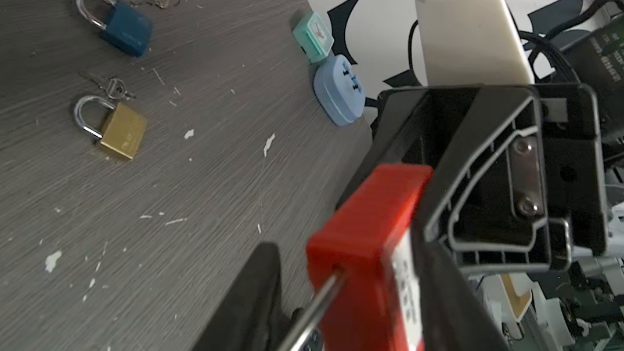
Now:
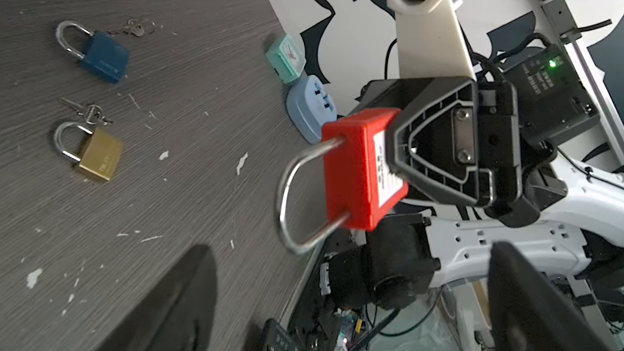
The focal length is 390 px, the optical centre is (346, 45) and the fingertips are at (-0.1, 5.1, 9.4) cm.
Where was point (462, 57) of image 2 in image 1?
[515, 51]
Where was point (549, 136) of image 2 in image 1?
out of view
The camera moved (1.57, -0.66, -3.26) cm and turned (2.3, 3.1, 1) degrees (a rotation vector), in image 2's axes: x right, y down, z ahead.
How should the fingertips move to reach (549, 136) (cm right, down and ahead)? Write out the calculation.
Match in image 1: out of view, so can't triangulate
Estimated depth ≈ 27.3 cm
Right of the camera ≈ 14.2 cm
Down from the camera ≈ 6.0 cm
Offset = (right, down, depth) - fingertips = (14.2, 6.0, 27.3) - (-0.1, 5.1, 9.4) = (14.3, 0.9, 17.9) cm
Is that point where the fingertips would close? no
